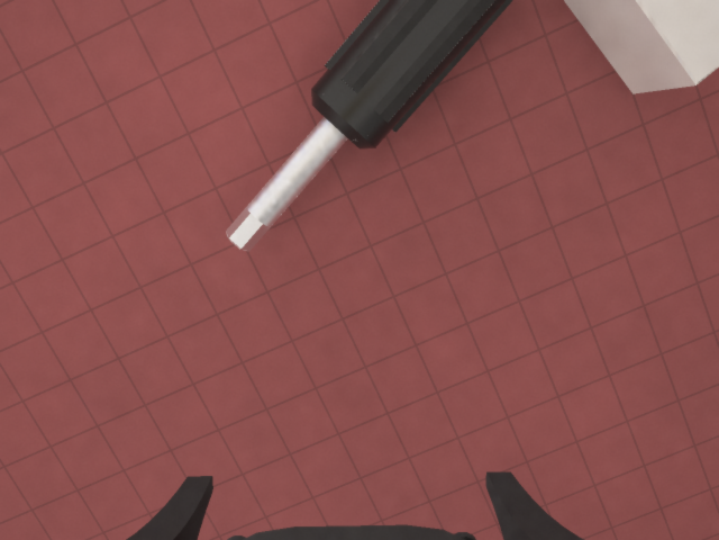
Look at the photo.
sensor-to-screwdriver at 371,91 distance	0.158 meters
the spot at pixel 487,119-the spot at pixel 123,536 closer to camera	the spot at pixel 487,119
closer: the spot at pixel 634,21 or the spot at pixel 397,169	the spot at pixel 634,21
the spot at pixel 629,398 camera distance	0.203 meters
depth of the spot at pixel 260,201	0.172 meters
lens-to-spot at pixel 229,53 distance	0.179 meters
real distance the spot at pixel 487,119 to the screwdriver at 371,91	0.043 meters
